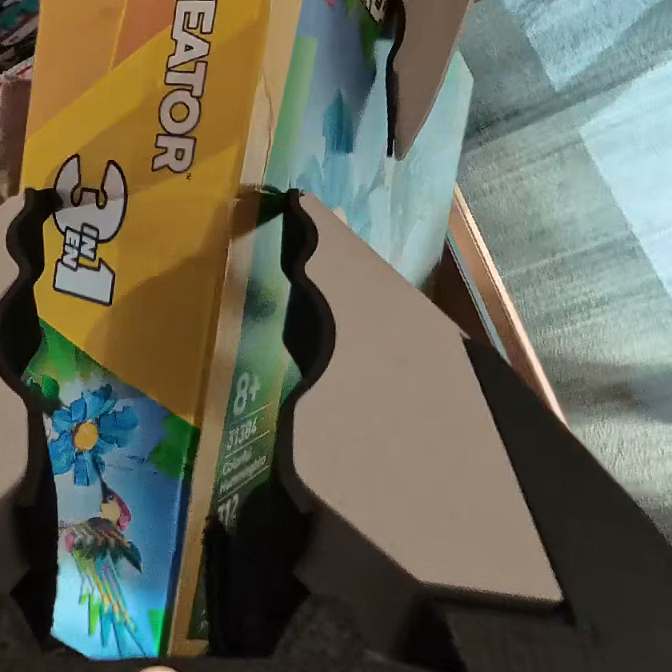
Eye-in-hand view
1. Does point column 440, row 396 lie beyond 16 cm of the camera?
no
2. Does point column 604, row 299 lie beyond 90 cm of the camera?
yes
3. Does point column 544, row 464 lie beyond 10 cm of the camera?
no
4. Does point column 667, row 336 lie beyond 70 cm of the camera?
yes
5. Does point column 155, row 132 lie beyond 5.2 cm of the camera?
yes
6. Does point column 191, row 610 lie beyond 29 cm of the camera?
no
